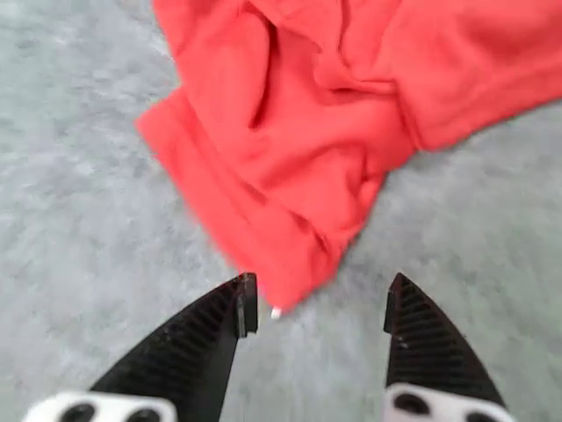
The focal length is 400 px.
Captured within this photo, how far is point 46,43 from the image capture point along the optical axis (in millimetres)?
165

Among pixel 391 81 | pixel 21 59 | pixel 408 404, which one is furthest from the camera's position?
pixel 21 59

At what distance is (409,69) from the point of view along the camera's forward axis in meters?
0.140

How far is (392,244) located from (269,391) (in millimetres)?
83

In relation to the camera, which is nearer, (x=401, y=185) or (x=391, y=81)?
(x=391, y=81)

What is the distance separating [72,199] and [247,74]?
0.090m

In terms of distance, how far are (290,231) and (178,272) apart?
5.1 centimetres

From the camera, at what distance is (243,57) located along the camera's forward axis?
0.505ft

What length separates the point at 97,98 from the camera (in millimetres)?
166

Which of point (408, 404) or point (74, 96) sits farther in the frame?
point (74, 96)

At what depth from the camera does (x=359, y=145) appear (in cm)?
15.1

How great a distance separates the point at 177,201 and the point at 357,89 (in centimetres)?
8.5

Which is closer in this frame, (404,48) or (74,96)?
(404,48)

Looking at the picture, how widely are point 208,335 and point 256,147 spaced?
0.076m

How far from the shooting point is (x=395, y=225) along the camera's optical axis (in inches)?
6.74

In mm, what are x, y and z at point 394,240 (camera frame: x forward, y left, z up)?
(172, -53, -14)

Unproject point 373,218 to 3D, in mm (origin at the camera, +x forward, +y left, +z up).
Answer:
(171, -44, -4)

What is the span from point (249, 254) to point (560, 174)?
13.6 centimetres

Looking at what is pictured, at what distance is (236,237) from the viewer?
16.5 centimetres

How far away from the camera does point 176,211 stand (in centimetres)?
17.0

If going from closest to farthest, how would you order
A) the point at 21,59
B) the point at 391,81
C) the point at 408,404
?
1. the point at 408,404
2. the point at 391,81
3. the point at 21,59

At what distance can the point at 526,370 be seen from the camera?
0.176 m

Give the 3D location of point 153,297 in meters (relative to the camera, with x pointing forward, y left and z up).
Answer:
(0.172, 0.051, -0.038)
